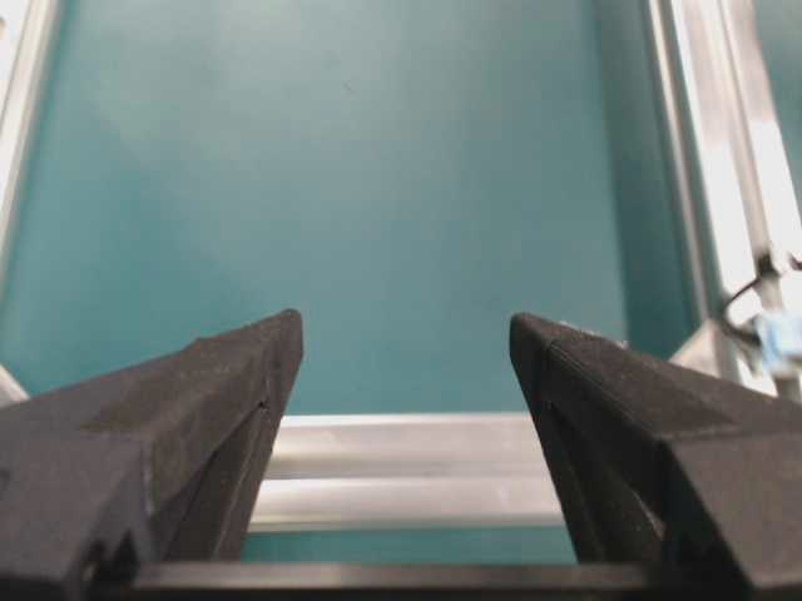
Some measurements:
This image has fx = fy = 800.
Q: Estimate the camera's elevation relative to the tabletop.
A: 0.259 m.
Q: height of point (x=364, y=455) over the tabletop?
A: 0.024 m.
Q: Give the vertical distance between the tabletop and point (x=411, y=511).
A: 0.026 m.
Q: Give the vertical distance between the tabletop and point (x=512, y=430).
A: 0.027 m.
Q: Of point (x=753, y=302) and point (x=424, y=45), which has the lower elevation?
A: Point (x=424, y=45).
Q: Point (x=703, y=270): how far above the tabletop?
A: 0.015 m.
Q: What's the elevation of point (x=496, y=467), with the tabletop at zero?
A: 0.025 m.
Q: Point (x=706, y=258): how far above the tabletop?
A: 0.018 m.
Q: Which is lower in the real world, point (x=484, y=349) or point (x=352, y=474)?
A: Point (x=484, y=349).
